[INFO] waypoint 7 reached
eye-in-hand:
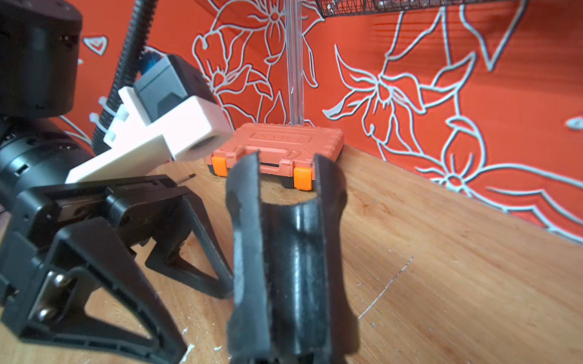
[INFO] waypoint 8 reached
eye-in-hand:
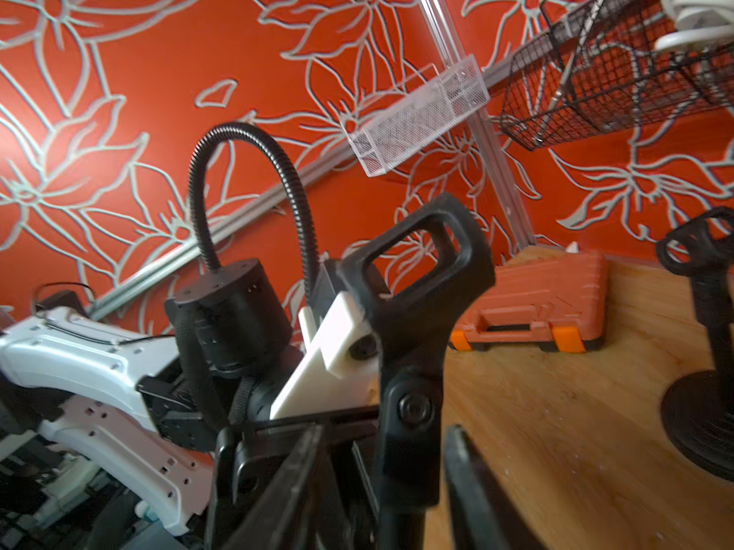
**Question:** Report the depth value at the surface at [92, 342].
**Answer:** approximately 32.2 cm

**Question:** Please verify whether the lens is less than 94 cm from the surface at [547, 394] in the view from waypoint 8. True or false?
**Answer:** true

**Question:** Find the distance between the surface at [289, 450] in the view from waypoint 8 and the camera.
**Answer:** approximately 15.1 cm

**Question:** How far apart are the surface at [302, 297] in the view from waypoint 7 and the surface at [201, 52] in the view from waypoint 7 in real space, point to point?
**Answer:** approximately 71.1 cm

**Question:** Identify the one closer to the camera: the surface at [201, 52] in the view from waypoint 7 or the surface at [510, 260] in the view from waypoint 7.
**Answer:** the surface at [510, 260] in the view from waypoint 7

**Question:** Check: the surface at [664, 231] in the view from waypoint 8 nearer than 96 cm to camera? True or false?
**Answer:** true

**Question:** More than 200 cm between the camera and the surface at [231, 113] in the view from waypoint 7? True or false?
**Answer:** false

